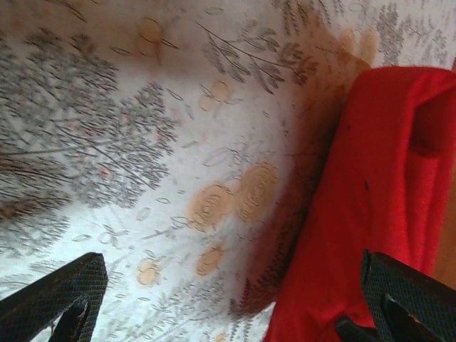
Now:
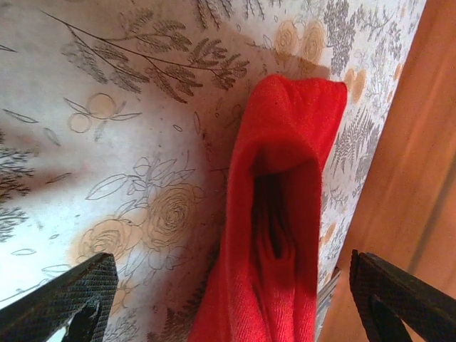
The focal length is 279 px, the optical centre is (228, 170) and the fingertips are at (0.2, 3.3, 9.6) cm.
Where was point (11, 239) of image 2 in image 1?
[158, 188]
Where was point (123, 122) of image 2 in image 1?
[232, 106]
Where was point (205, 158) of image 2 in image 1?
[283, 143]
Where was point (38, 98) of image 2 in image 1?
[185, 82]
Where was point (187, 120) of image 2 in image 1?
[272, 108]
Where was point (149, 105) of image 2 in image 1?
[249, 93]
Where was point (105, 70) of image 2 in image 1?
[224, 64]
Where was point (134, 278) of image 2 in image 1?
[226, 243]
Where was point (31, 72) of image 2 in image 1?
[184, 63]
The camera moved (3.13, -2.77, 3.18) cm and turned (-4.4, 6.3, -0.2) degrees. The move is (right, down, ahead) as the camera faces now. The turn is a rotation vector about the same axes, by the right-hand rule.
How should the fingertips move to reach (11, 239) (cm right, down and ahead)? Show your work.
In image 1: (158, 188)
Lens distortion: small
Corrected for the turn = (158, 188) rotated by (4.4, -6.3, 0.2) degrees = (124, 166)
Parallax in x = 124 - 11 = 113 px
Pixels from centre = 124 - 228 = -104 px
Depth = (focal length * move right - pixels from centre * move ahead) / parallax = (279 * 3.13 - (-104) * 3.18) / 113 = (873.27 - (-330.72)) / 113 = 1203.99 / 113 = 10.7 cm
Right of the camera: about -8.5 cm
Down from the camera: about 2.7 cm
Offset = (right, down, depth) - fingertips = (-8.5, 2.7, 10.7) - (0.2, 3.3, 9.6) = (-8.7, -0.6, 1.1) cm
Is that point where the fingertips would close? no
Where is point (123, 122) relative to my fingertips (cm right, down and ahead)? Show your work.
In image 1: (232, 106)
Lens distortion: small
Corrected for the turn = (232, 106) rotated by (4.4, -6.3, 0.2) degrees = (201, 83)
Parallax in x = 201 - 123 = 78 px
Pixels from centre = 201 - 228 = -27 px
Depth = (focal length * move right - pixels from centre * move ahead) / parallax = (279 * 3.13 - (-27) * 3.18) / 78 = (873.27 - (-85.86)) / 78 = 959.13 / 78 = 12.3 cm
Right of the camera = (x - centre x) * depth / focal length = (123 - 228) * 12.3 / 279 = -4.6 cm
Down from the camera = (y - centre y) * depth / focal length = (122 - 170) * 12.3 / 279 = -2.1 cm
Offset = (right, down, depth) - fingertips = (-4.6, -2.1, 12.3) - (0.2, 3.3, 9.6) = (-4.8, -5.4, 2.7) cm
Is that point where the fingertips would close? no
